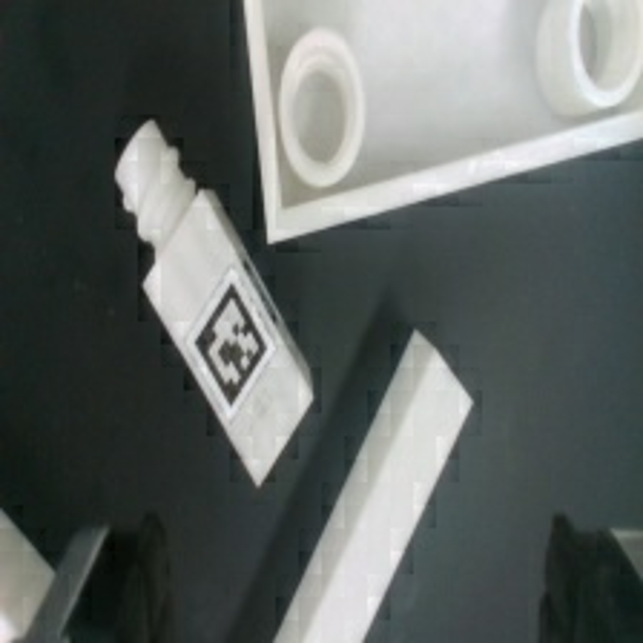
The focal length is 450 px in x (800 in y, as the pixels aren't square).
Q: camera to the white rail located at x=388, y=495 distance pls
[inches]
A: approximately 7.2 in
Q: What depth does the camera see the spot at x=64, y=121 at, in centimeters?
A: approximately 18.9 cm
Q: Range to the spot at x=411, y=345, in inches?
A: approximately 8.0 in
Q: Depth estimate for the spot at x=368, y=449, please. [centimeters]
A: approximately 20.3 cm
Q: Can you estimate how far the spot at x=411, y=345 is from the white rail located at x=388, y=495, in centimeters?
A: approximately 4.1 cm
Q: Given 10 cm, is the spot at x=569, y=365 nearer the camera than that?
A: nope
